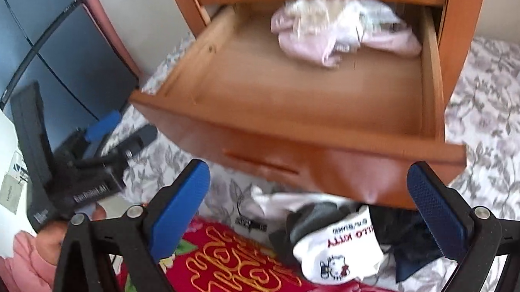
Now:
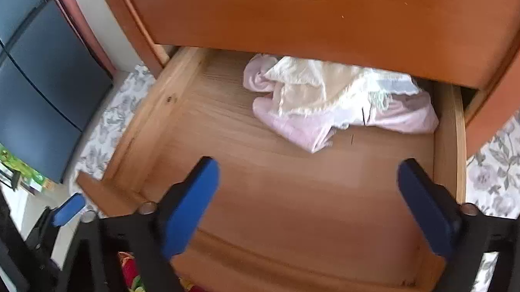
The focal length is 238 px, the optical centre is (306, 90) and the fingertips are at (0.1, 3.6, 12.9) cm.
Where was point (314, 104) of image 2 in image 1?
[321, 25]
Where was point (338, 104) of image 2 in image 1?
[337, 22]
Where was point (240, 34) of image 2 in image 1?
out of view
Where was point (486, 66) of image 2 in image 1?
out of view
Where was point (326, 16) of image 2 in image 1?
out of view
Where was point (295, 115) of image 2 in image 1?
[309, 34]
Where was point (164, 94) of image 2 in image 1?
[207, 44]
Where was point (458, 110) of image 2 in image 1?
[430, 28]
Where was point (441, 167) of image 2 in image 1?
[426, 79]
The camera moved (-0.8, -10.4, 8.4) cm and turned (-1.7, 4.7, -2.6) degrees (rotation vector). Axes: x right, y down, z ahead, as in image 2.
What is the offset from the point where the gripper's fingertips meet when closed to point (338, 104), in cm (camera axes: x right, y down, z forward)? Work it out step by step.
Same point in image 1: (337, 22)
Lens distortion: small
Corrected for the turn = (337, 22) rotated by (1.7, -4.7, 2.6) degrees = (321, 16)
Disparity in y = 16 - 104 = -88 px
Pixels from centre = 16 - 90 = -74 px
Depth = (focal length · move down - pixels from centre · move ahead) / disparity = (238 · (-10.4) - (-74) · 8.4) / (-88) = (-2475.2 - (-621.6)) / (-88) = -1853.6 / (-88) = 21.1 cm
Right of the camera = (x - centre x) · depth / focal length = (338 - 306) · 21.1 / 238 = 2.8 cm
Down from the camera = (y - centre y) · depth / focal length = (104 - 90) · 21.1 / 238 = 1.2 cm
Offset = (right, down, depth) - fingertips = (2.8, 1.2, 21.1) - (0.1, 3.6, 12.9) = (2.7, -2.4, 8.2) cm
Is that point where the fingertips would close? no
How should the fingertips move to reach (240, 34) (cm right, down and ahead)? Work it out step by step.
Same point in image 1: out of view, so can't triangulate
Estimated depth ≈ 20.8 cm
Right of the camera ≈ -6.1 cm
Down from the camera ≈ -5.2 cm
Offset = (right, down, depth) - fingertips = (-6.1, -5.2, 20.8) - (0.1, 3.6, 12.9) = (-6.2, -8.8, 7.9) cm
Is that point where the fingertips would close? no
